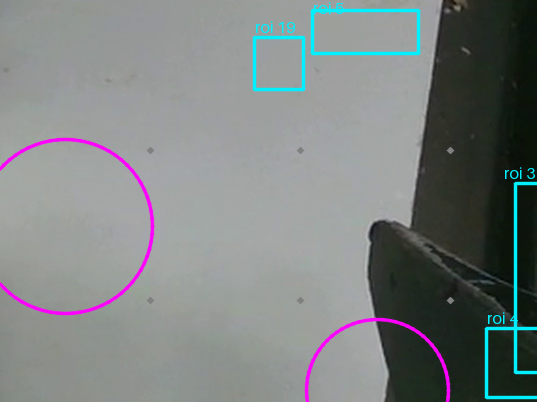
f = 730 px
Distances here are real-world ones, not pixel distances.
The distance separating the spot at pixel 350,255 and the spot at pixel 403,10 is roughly 8.6cm.
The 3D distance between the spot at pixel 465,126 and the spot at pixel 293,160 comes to 5.7cm.
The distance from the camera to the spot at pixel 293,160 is 22.7cm.
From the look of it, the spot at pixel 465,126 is 24.0cm from the camera.
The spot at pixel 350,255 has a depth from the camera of 22.1cm.
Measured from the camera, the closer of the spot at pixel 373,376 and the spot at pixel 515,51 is the spot at pixel 373,376.
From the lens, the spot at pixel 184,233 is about 21.7cm away.
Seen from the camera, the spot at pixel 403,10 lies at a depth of 24.7cm.
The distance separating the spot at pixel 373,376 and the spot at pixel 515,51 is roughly 11.8cm.
